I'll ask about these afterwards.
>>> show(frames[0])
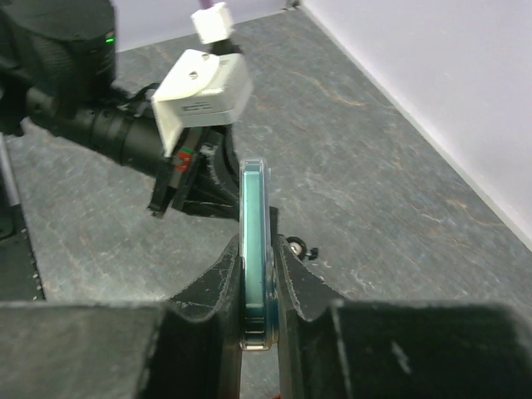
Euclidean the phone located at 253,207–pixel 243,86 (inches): 4.2
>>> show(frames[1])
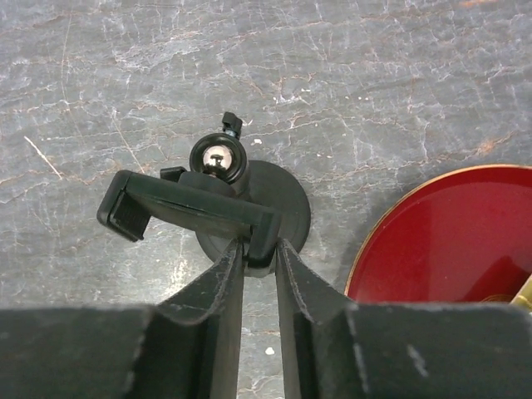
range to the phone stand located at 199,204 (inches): 5.3
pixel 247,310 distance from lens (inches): 11.9
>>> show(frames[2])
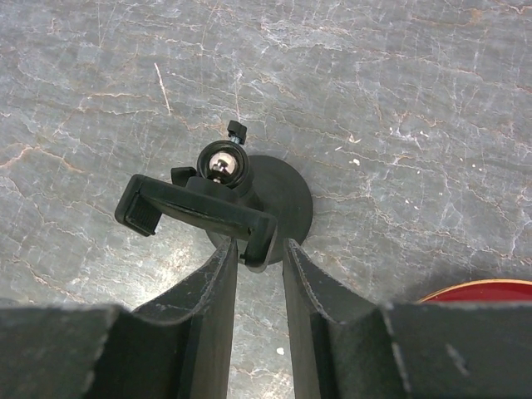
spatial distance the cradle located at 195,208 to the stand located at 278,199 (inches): 6.9
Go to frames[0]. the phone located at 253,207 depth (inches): 4.7
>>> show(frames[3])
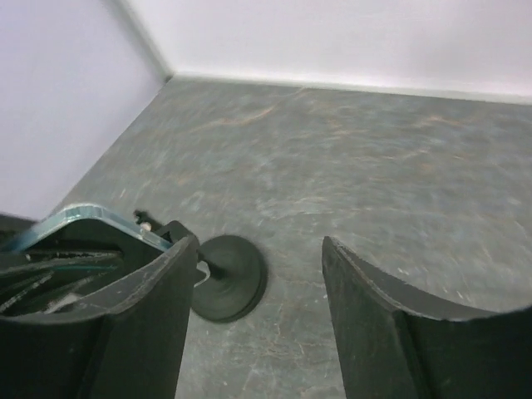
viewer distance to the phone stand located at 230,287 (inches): 15.8
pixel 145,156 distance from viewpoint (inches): 25.7
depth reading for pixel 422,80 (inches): 20.1
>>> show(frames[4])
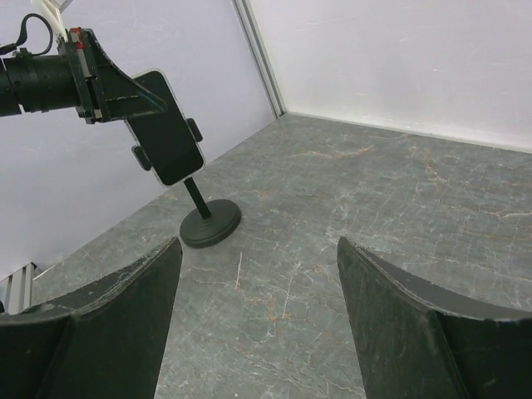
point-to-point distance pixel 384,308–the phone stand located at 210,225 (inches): 18.5
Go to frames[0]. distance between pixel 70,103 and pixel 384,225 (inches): 18.7
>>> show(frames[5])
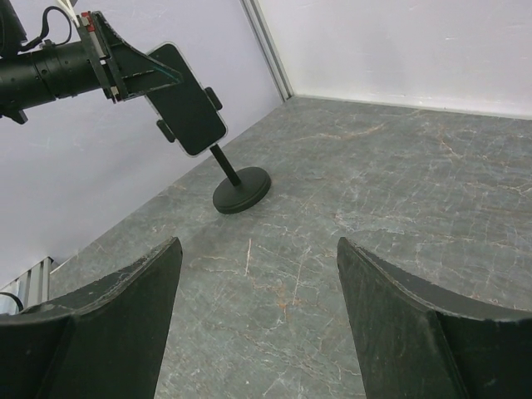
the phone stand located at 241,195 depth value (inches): 21.9
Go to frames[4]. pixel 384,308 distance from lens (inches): 3.7
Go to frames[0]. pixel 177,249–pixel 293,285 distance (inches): 16.5
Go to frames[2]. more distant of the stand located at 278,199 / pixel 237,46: pixel 237,46
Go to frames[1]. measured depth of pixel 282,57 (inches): 14.0
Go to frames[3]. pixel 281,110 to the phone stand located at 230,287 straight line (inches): 13.3
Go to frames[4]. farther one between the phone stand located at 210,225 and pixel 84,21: pixel 84,21
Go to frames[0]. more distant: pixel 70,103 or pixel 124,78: pixel 124,78
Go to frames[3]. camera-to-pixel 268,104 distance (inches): 24.2
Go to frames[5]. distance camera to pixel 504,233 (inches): 12.8
